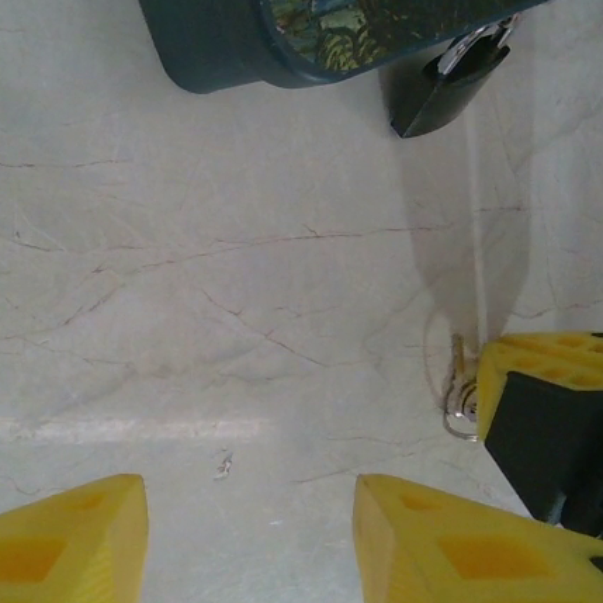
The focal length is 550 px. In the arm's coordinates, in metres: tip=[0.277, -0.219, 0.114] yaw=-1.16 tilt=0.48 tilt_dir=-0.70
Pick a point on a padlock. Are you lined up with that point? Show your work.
Padlock: pixel (444, 85)
Where the gripper would land: (121, 339)
Offset right in the picture ~ 0.095 m
Offset up in the picture ~ 0.078 m
Picture right, in the arm's axes = (cos(yaw), sin(yaw)) = (cos(-1.16), sin(-1.16)) = (0.399, -0.917)
Picture up, in the arm's axes = (-sin(yaw), cos(yaw)) = (0.917, 0.399)
Move = offset right * picture right + offset up * picture up = 0.095 * (0.399, -0.917) + 0.078 * (0.917, 0.399) = (0.109, -0.056) m
Target = tip + move = (0.277, -0.219) + (0.109, -0.056) = (0.386, -0.275) m
Length of the move = sqrt(0.109**2 + (-0.056)**2) = 0.123 m
Lined up (within 0.02 m)? 0.123 >= 0.02, so no
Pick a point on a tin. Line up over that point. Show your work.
Tin: pixel (228, 27)
Where the gripper would land: (121, 339)
Offset right in the picture ~ 0.011 m
Offset up in the picture ~ 0.080 m
Picture right, in the arm's axes = (cos(yaw), sin(yaw)) = (cos(-1.16), sin(-1.16)) = (0.399, -0.917)
Picture up, in the arm's axes = (-sin(yaw), cos(yaw)) = (0.917, 0.399)
Move = offset right * picture right + offset up * picture up = 0.011 * (0.399, -0.917) + 0.080 * (0.917, 0.399) = (0.078, 0.022) m
Target = tip + move = (0.277, -0.219) + (0.078, 0.022) = (0.355, -0.197) m
Length of the move = sqrt(0.078**2 + 0.022**2) = 0.081 m
Lined up to begin with (within 0.02 m)? 0.081 >= 0.02, so no
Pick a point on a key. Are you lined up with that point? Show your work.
Key: pixel (458, 363)
Where the gripper would land: (121, 339)
Offset right in the picture ~ 0.143 m
Offset up in the picture ~ -0.032 m
Picture right, in the arm's axes = (cos(yaw), sin(yaw)) = (cos(-1.16), sin(-1.16)) = (0.399, -0.917)
Picture up, in the arm's axes = (-sin(yaw), cos(yaw)) = (0.917, 0.399)
Move = offset right * picture right + offset up * picture up = 0.143 * (0.399, -0.917) + (-0.032) * (0.917, 0.399) = (0.028, -0.144) m
Target = tip + move = (0.277, -0.219) + (0.028, -0.144) = (0.305, -0.363) m
Length of the move = sqrt(0.028**2 + (-0.144)**2) = 0.147 m
Lined up (within 0.02 m)? 0.147 >= 0.02, so no
